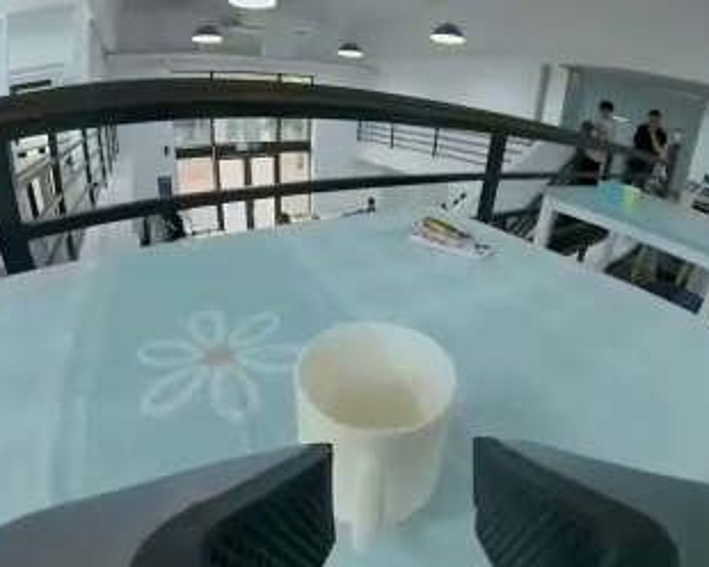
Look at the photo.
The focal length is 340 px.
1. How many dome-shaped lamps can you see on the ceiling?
Four lamps
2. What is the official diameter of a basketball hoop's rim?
18 inches (about 46 cm)
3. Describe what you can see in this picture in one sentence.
A cream-colored mug stands on a pale blue table with a white flower design, beside a dark railing overlooking a bright indoor hall.
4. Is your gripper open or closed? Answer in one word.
Open
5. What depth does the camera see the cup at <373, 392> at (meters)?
0.19 m
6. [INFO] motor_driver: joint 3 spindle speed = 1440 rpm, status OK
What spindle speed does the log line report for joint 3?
The log reports a spindle speed of 1440 rpm.
